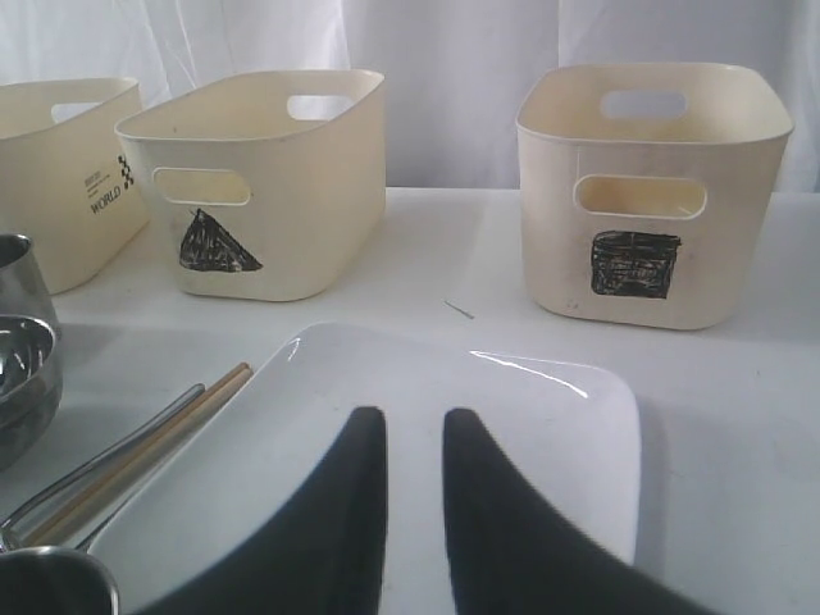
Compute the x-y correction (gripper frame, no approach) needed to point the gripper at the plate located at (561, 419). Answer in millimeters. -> Right 99 millimetres and down 149 millimetres
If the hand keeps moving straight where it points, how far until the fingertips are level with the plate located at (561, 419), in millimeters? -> Around 246 millimetres
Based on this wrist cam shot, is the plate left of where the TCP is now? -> No
